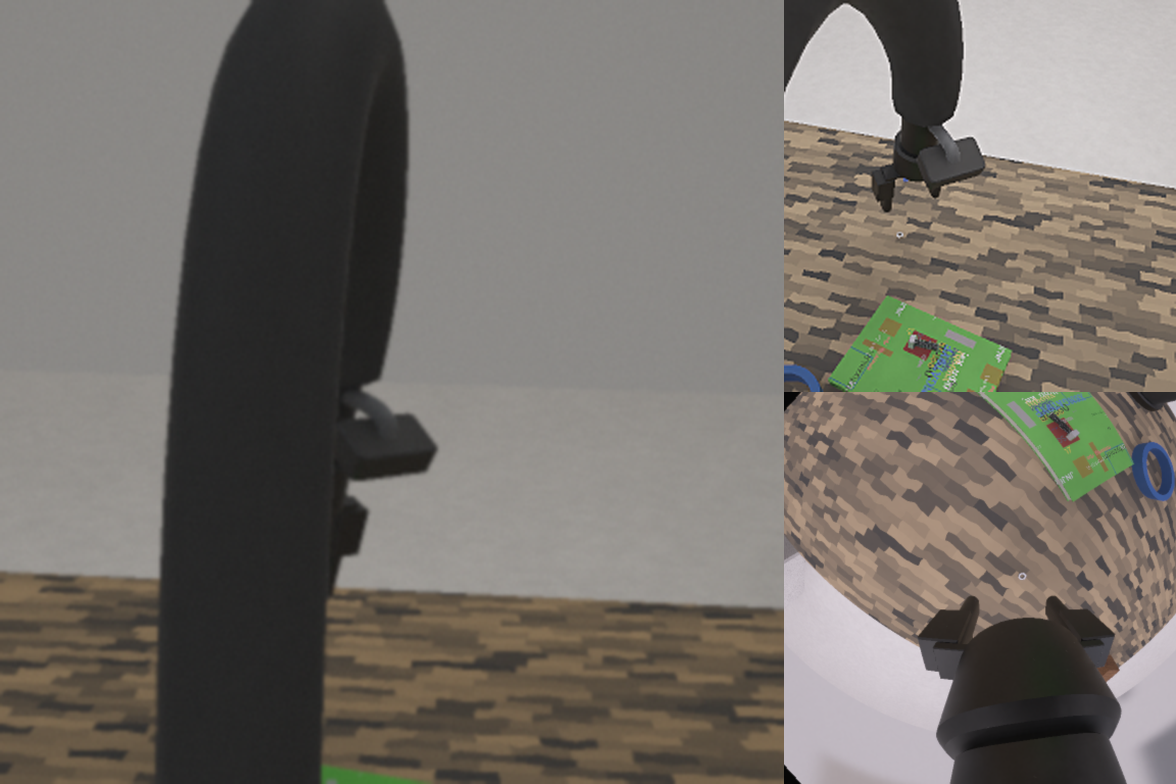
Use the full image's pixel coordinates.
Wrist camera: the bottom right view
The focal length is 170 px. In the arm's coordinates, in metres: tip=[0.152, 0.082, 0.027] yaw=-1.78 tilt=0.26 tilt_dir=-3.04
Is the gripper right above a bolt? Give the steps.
Bolt: pixel (1063, 427)
Going straight down, the gripper lands at: (1004, 571)
Offset right in the picture ≈ 0.064 m
Offset up in the picture ≈ 0.185 m
Picture right, in the arm's axes = (cos(yaw), sin(yaw)) = (cos(-1.78), sin(-1.78)) = (-0.208, -0.978)
Picture up, in the arm's axes = (-sin(yaw), cos(yaw)) = (0.978, -0.208)
Move = offset right × picture right + offset up × picture up = 0.064 × (-0.208, -0.978) + 0.185 × (0.978, -0.208) = (0.168, -0.101) m
New position = tip + move = (0.152, 0.082) + (0.168, -0.101) = (0.320, -0.019) m
Length of the move = √(0.168² + (-0.101)²) = 0.196 m
Lined up (within 0.02 m)? 0.196 ≥ 0.02, so no
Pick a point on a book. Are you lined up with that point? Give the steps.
Book: pixel (1053, 443)
Going straight down, the gripper lands at: (1004, 571)
Offset right in the picture ≈ 0.054 m
Offset up in the picture ≈ 0.165 m
Picture right, in the arm's axes = (cos(yaw), sin(yaw)) = (cos(-1.78), sin(-1.78)) = (-0.208, -0.978)
Picture up, in the arm's axes = (-sin(yaw), cos(yaw)) = (0.978, -0.208)
Move = offset right × picture right + offset up × picture up = 0.054 × (-0.208, -0.978) + 0.165 × (0.978, -0.208) = (0.150, -0.087) m
New position = tip + move = (0.152, 0.082) + (0.150, -0.087) = (0.302, -0.005) m
Length of the move = √(0.150² + (-0.087)²) = 0.173 m
Lined up (within 0.02 m)? 0.173 ≥ 0.02, so no
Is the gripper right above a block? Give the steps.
Block: pixel (1109, 669)
Going straight down, the gripper lands at: (1004, 571)
Offset right in the picture ≈ 0.239 m
Offset up in the picture ≈ -0.219 m
Picture right, in the arm's axes = (cos(yaw), sin(yaw)) = (cos(-1.78), sin(-1.78)) = (-0.208, -0.978)
Picture up, in the arm's axes = (-sin(yaw), cos(yaw)) = (0.978, -0.208)
Move = offset right × picture right + offset up × picture up = 0.239 × (-0.208, -0.978) + (-0.219) × (0.978, -0.208) = (-0.264, -0.188) m
New position = tip + move = (0.152, 0.082) + (-0.264, -0.188) = (-0.112, -0.106) m
Length of the move = √((-0.264)² + (-0.188)²) = 0.324 m
Lined up (within 0.02 m)? 0.324 ≥ 0.02, so no
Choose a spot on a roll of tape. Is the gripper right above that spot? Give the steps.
Roll of tape: pixel (1142, 475)
Going straight down, the gripper lands at: (1004, 571)
Offset right in the picture ≈ 0.195 m
Offset up in the picture ≈ 0.159 m
Picture right, in the arm's axes = (cos(yaw), sin(yaw)) = (cos(-1.78), sin(-1.78)) = (-0.208, -0.978)
Picture up, in the arm's axes = (-sin(yaw), cos(yaw)) = (0.978, -0.208)
Move = offset right × picture right + offset up × picture up = 0.195 × (-0.208, -0.978) + 0.159 × (0.978, -0.208) = (0.115, -0.224) m
New position = tip + move = (0.152, 0.082) + (0.115, -0.224) = (0.267, -0.142) m
Length of the move = √(0.115² + (-0.224)²) = 0.252 m
Lined up (within 0.02 m)? 0.252 ≥ 0.02, so no
